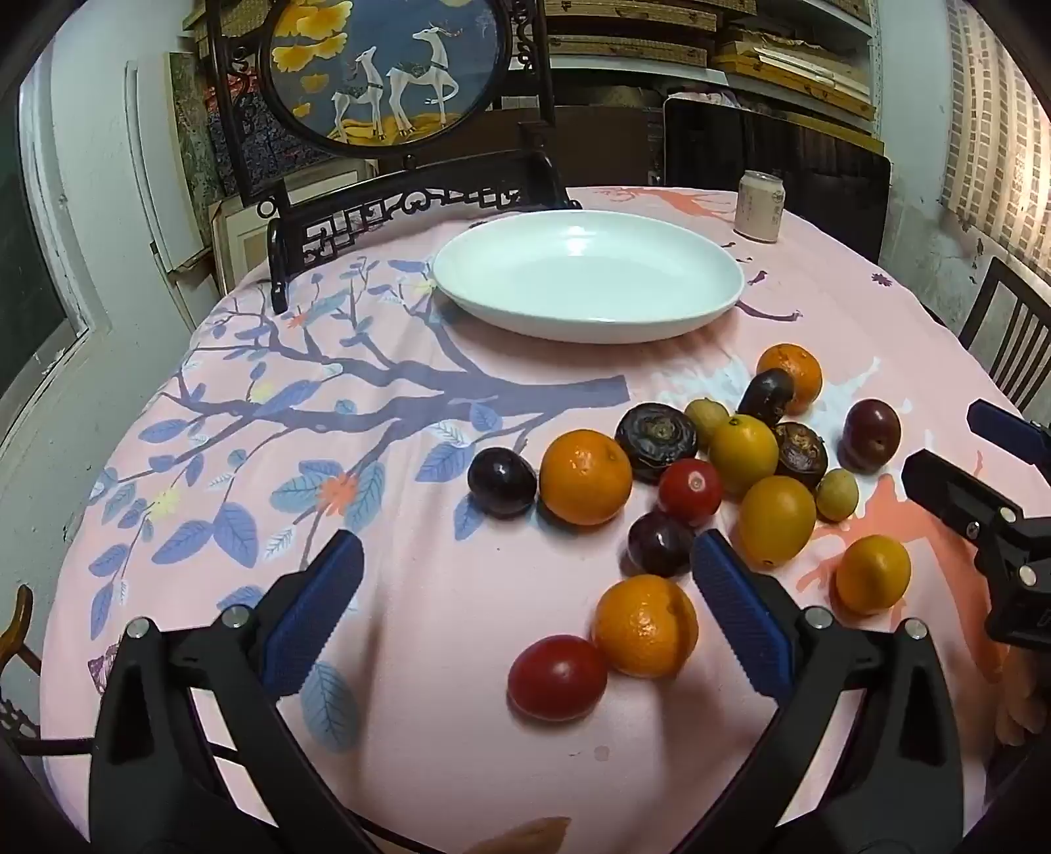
Which way does the smooth orange at 585,472 need to move relative to the camera to reach the white plate at 589,277, farther or closer?
farther
Within the camera frame, is the white plate at 589,277 situated up or down from the dark cherry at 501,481?
up
So if the smooth orange at 585,472 were to go to where the dark cherry at 501,481 is, what's that move in the camera's left/right, up/down and forward/back? (in metres)
left: 0.033 m, down: 0.005 m and forward: 0.011 m
Is the dark cherry wider than a width of 0.02 m?
yes
Please say whether the smooth orange at 585,472 is too wide for gripper fingers that open to 0.02 m.
yes
